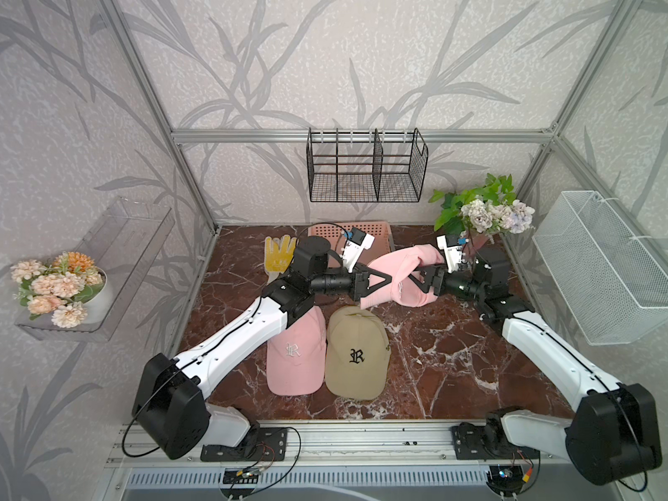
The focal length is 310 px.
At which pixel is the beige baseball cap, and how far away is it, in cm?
(358, 353), 83.1 cm
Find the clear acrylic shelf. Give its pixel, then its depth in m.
(127, 241), 0.758 m
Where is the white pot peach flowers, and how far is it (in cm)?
(72, 288), 51.8 cm
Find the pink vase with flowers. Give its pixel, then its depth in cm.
(486, 212), 85.2 cm
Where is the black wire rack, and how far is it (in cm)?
(342, 166), 106.7 cm
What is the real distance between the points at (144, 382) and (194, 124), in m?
0.797
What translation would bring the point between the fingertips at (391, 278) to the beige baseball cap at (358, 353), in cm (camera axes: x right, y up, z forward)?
-6.8, -21.6, 14.4
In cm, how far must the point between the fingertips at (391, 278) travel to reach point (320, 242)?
19.5
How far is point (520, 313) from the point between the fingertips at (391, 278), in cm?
25.9
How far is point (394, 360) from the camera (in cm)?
88.9
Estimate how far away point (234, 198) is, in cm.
117.1
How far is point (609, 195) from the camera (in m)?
0.775
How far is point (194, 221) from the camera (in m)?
1.149
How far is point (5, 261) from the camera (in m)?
0.515
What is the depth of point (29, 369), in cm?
56.1
